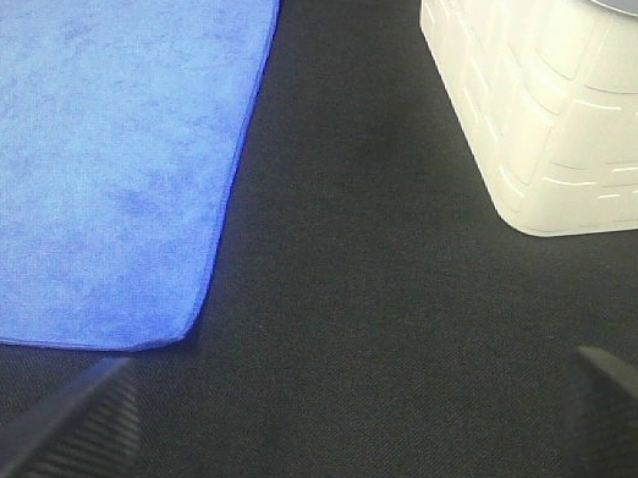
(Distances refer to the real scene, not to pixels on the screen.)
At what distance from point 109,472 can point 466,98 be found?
420 millimetres

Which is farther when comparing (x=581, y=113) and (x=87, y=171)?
(x=87, y=171)

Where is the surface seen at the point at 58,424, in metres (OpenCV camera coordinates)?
(-0.038, 0.027, 0.092)

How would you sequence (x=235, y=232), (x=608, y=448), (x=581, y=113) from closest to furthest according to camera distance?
(x=608, y=448), (x=581, y=113), (x=235, y=232)

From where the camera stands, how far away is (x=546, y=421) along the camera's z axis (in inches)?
14.01

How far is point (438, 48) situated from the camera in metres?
0.528

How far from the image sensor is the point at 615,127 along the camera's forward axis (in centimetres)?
32.6

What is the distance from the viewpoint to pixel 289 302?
0.409 meters

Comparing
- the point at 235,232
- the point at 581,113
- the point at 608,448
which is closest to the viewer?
the point at 608,448

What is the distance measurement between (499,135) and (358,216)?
11.7 cm

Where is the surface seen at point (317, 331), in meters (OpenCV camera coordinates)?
(-0.001, 0.060, 0.394)

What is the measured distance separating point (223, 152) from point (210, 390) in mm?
195

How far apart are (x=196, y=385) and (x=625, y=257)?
307mm

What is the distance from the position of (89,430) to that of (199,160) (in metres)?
0.389

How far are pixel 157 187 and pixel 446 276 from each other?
0.722 ft

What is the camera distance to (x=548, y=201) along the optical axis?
0.389m

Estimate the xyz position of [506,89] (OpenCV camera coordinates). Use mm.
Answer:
(116, -92, 375)

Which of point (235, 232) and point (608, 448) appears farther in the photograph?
point (235, 232)

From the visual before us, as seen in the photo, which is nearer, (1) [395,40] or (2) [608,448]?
(2) [608,448]

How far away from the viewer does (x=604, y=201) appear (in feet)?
1.279

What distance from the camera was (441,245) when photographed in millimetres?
438

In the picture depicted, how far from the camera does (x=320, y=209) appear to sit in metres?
0.459

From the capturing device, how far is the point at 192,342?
389 millimetres
